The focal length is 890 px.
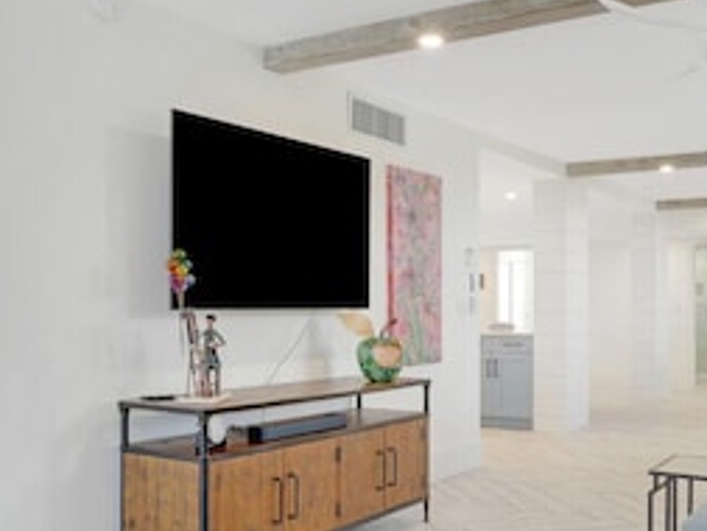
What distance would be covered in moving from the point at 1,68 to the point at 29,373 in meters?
1.11

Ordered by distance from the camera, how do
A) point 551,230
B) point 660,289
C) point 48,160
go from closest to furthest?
point 48,160 < point 551,230 < point 660,289

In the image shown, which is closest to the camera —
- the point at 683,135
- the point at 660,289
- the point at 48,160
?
the point at 48,160

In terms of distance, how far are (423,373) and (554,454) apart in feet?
5.32

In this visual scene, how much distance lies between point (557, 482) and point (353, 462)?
6.77ft

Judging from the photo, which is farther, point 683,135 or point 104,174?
point 683,135

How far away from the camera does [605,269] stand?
478 inches

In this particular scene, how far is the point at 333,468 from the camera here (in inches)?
155

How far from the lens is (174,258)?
3639mm

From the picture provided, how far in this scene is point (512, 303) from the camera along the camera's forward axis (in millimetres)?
13589

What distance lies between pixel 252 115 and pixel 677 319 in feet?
29.9

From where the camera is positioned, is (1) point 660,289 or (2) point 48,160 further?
(1) point 660,289

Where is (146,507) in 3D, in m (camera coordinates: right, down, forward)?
(-0.81, 0.95, 3.50)

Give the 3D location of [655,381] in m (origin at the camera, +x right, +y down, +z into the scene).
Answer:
(3.72, 1.43, 10.71)

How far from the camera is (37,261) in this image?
133 inches

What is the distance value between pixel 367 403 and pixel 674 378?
752cm

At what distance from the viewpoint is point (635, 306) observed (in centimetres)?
1092

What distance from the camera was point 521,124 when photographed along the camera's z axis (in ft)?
20.4

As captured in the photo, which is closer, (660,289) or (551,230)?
(551,230)

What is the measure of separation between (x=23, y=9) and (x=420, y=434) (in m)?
2.72

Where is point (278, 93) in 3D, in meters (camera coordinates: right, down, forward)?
(-0.38, -0.88, 4.60)

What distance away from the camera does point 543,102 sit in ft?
18.3

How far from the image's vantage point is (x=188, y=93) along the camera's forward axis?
406cm
